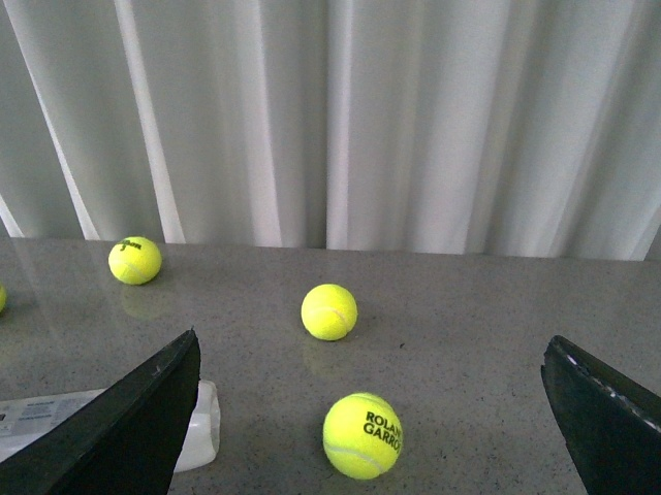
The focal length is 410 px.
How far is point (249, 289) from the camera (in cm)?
60.3
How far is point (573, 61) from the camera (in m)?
0.55
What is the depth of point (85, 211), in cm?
68.5
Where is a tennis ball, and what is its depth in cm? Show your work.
Location: (364, 437)
Endpoints: (323, 436), (402, 436)
Apparent span = 402 − 323 = 79 px
Actual span ≈ 6.6 cm
Depth = focal length × actual span / apparent span = 410 × 6.6 / 79 = 34.3 cm
